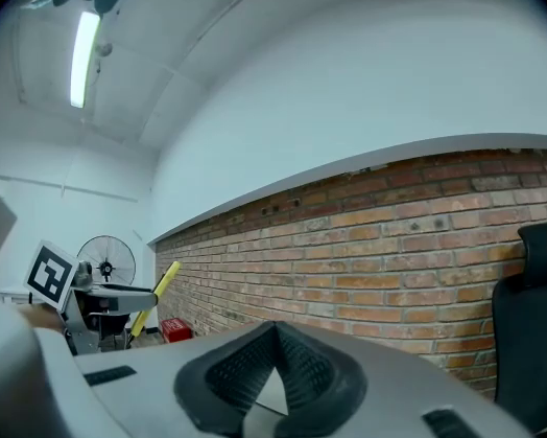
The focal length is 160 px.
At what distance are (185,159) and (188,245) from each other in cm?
80.2

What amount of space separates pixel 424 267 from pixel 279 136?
725 millimetres

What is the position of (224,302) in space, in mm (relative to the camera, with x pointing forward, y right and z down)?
(865, -303, 506)

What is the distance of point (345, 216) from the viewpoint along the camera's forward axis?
555 mm

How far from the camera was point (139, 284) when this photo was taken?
5.872ft

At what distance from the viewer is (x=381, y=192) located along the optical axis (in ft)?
1.600

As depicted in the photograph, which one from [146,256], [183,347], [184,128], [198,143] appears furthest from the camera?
[146,256]

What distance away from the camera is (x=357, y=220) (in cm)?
52.4

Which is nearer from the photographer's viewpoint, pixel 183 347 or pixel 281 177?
pixel 183 347

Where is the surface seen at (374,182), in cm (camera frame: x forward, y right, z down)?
(50.9, 36.0, -13.9)

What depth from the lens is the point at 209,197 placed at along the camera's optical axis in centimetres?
92.3

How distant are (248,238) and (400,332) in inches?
30.58

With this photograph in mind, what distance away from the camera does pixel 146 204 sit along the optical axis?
2.178 m

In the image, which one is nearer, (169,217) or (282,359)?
(282,359)

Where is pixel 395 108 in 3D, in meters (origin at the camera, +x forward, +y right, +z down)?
(0.376, 0.376, -0.363)

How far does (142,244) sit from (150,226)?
0.380 m

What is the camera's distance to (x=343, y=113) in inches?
19.02

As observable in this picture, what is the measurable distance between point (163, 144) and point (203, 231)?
2300 millimetres

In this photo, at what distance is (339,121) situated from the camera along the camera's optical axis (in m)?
0.489

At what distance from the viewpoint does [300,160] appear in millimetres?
560

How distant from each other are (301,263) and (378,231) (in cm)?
32.0

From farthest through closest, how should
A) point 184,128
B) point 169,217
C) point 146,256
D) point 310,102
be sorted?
point 146,256
point 184,128
point 169,217
point 310,102

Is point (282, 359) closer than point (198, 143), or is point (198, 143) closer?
point (282, 359)
